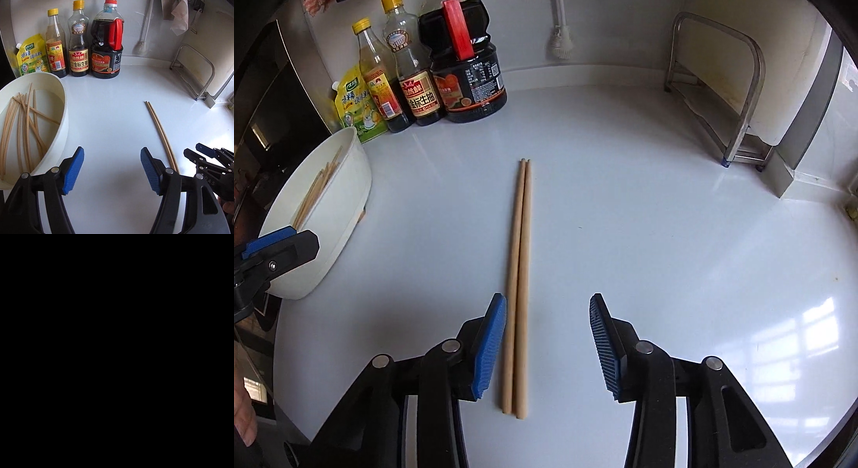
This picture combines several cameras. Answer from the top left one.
Query: what is the distance from camera to the metal rack near [195, 72] minus the distance to the yellow seasoning pouch near [31, 55]
Result: 0.08 m
Query: How far from the camera would you say point [198, 156] is?
Result: 0.15 m
Query: What's the camera's distance to point [109, 167]?
Result: 0.20 m
Query: Work out how far point [123, 106] is from the camera's viewpoint.
Result: 0.29 m
Query: What depth does the camera see point [34, 75] at?
Result: 0.22 m
Query: Which is the more faraway one, point [182, 105] or point [194, 162]?
Result: Point [182, 105]
Query: need distance the yellow seasoning pouch near [31, 55] to the metal rack near [195, 72]
Result: 0.63 m
